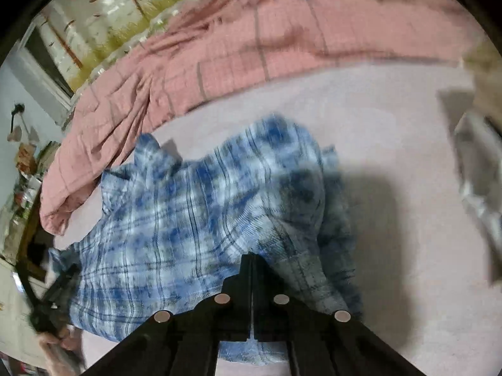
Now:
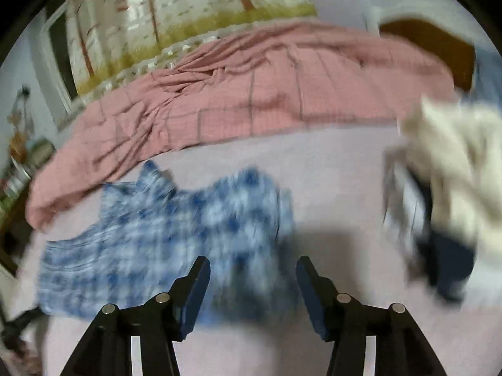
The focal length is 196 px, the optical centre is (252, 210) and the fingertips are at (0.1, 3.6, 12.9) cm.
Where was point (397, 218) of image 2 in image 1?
[481, 188]
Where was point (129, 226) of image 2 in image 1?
[127, 221]
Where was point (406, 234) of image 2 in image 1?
[494, 213]
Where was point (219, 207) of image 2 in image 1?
[235, 177]
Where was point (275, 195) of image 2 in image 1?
[315, 151]
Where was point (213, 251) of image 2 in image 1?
[233, 243]
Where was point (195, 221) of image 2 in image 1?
[204, 202]
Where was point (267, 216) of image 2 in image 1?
[307, 185]
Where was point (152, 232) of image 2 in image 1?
[152, 225]
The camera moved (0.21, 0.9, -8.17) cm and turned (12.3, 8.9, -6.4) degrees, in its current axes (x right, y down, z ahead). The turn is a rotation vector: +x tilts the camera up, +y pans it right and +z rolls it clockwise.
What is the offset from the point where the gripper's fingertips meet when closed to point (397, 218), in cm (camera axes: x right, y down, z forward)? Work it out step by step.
Match in image 1: (481, 188)
Lens distortion: too large to triangulate
Depth by eye ≈ 18.0 cm
Right of the camera ≈ 16.7 cm
Down from the camera ≈ 1.0 cm
From the fingertips = (right, down, depth) - fingertips = (16.7, 1.0, 18.0) - (0.1, 3.6, 12.9) = (16.6, -2.6, 5.1) cm
Between the fingers? no
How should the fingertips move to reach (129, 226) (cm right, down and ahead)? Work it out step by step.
Match in image 1: (127, 221)
Lens distortion: large, but it has little effect on this depth
Corrected for the turn = (127, 221) rotated by (-12.3, -8.9, 6.4) degrees = (71, 250)
Disparity in x = 71 - 129 = -58 px
Pixels from centre = 71 - 252 = -181 px
Depth = (focal length * move right - pixels from centre * move ahead) / disparity = (196 * 0.21 - (-181) * (-8.17)) / (-58) = (41.16 - 1478.77) / (-58) = -1437.61 / (-58) = 24.8 cm
Right of the camera ≈ -18.3 cm
Down from the camera ≈ 2.5 cm
From the fingertips = (right, down, depth) - fingertips = (-18.3, 2.5, 24.8) - (0.1, 3.6, 12.9) = (-18.4, -1.1, 11.9) cm
Between the fingers? no
